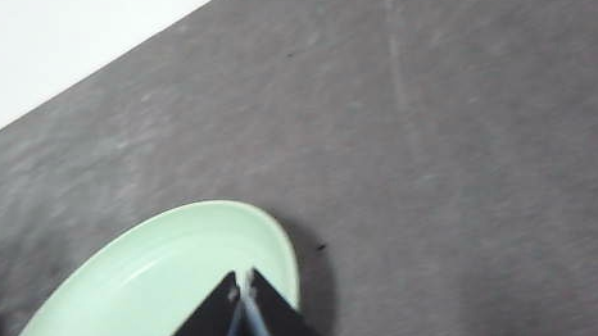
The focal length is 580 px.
(1) How far do the fingertips need to slide left or right to match up with the pale-green plate at (145, 305)?
a) 5.9 cm right
b) 5.9 cm left
Solution: b)
(2) In the wrist cam, what up/down offset separates the end effector's pointing axis from the pale-green plate at (145, 305)?
a) 12.9 cm down
b) 12.9 cm up
Solution: a)
(3) Camera distance of the pale-green plate at (145, 305)?
a) 35.1 cm
b) 21.5 cm
Solution: a)
